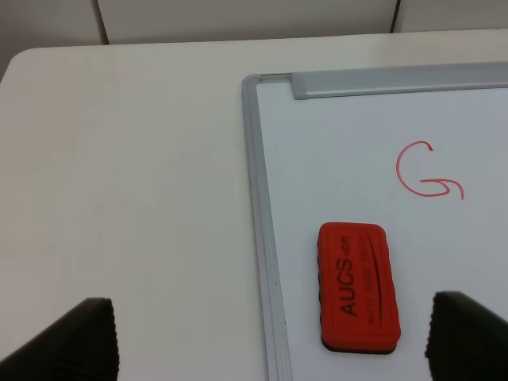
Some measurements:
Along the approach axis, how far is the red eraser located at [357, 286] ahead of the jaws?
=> about 21.4 centimetres
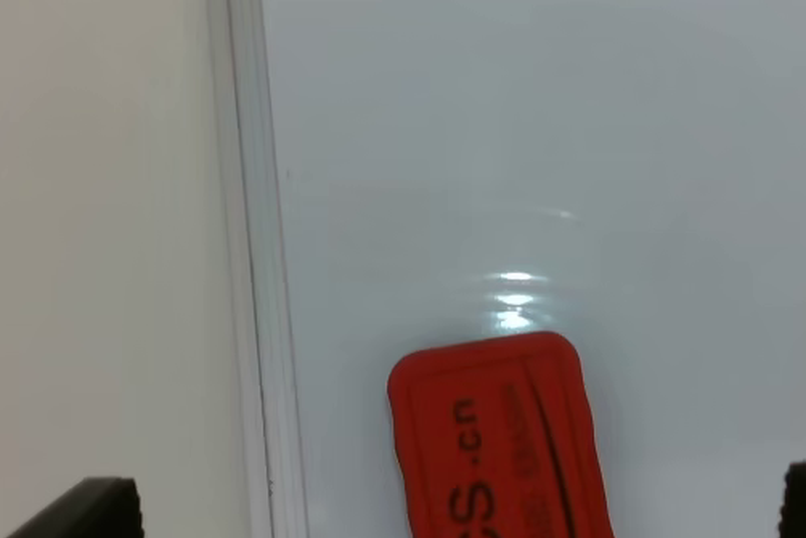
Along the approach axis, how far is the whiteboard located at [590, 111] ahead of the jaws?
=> about 19.6 centimetres
